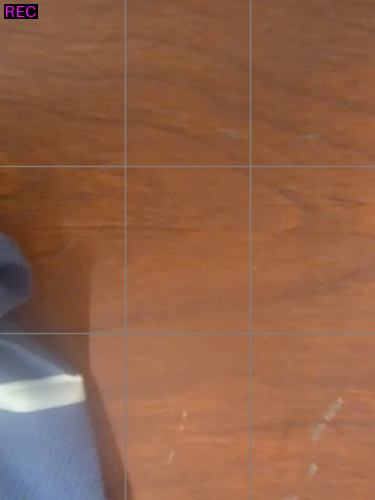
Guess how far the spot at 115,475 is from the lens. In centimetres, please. 10.4 cm
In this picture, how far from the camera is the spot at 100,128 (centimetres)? 9.9 cm
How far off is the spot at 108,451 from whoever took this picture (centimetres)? 10.4 cm
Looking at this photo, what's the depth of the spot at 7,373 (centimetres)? 10.2 cm
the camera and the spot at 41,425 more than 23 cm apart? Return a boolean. false
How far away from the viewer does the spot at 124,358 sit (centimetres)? 10.3 cm
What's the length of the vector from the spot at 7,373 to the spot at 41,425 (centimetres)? 1.8 cm
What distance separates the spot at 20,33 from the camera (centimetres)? 9.9 cm
